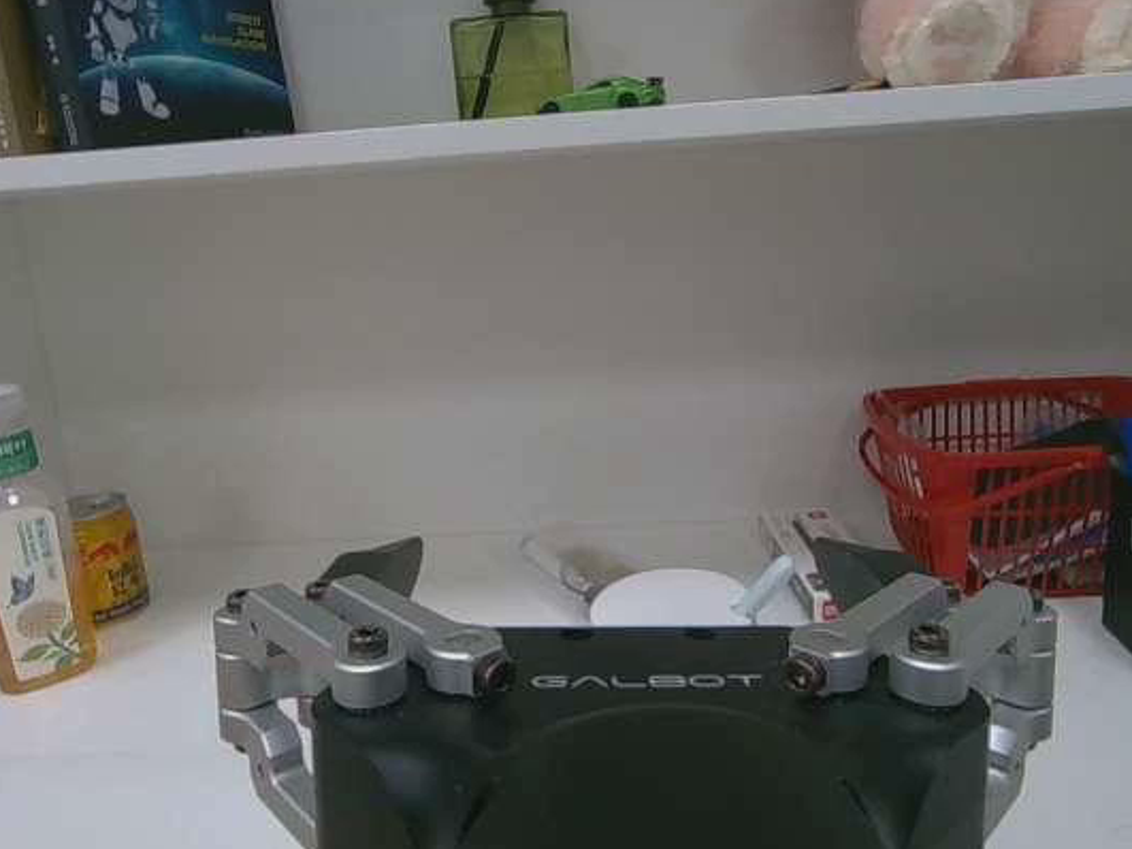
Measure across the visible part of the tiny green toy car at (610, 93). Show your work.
Real size ≈ 6.6 cm
Edge pixels: (558, 97), (664, 89)
Size in the image = √((664 − 558)² + (97 − 89)²) = 106 px
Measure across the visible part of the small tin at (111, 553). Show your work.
Real size ≈ 9.4 cm
Edge pixels: (98, 496), (125, 614)
Size in the image = √((125 − 98)² + (614 − 496)²) = 121 px
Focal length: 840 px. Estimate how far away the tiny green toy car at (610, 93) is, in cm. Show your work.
Depth = focal length × real size ÷ size in the image = 840 × 6.6 ÷ 106 = 52.3 cm
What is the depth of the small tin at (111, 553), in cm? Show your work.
Depth = focal length × real size ÷ size in the image = 840 × 9.4 ÷ 121 = 65.3 cm
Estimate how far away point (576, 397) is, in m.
0.733
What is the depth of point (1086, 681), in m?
0.491
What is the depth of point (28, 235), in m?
0.721
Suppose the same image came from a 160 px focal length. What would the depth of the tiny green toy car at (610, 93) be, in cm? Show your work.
Depth = focal length × real size ÷ size in the image = 160 × 6.6 ÷ 106 = 10.0 cm
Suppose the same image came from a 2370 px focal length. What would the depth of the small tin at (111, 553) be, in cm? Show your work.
Depth = focal length × real size ÷ size in the image = 2370 × 9.4 ÷ 121 = 184.1 cm
